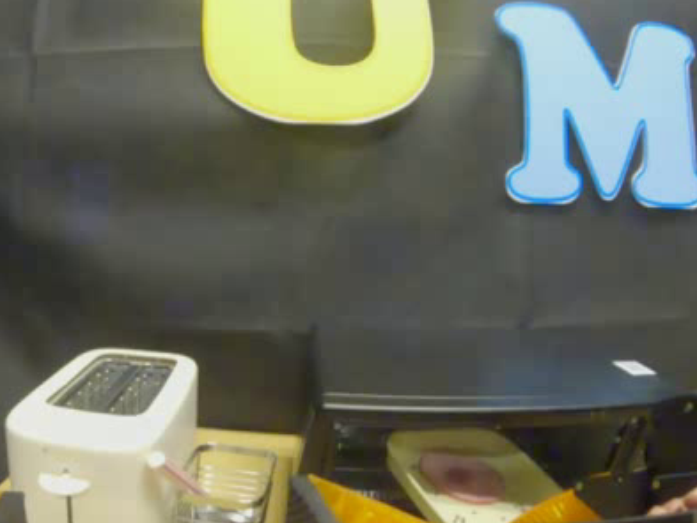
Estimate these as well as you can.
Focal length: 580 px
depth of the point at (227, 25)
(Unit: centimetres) 69.3 cm.
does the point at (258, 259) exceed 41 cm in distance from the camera Yes.
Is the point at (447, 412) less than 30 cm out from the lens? No.
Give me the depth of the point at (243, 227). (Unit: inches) 28.9 in.
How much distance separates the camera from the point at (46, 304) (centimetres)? 71.9 cm.
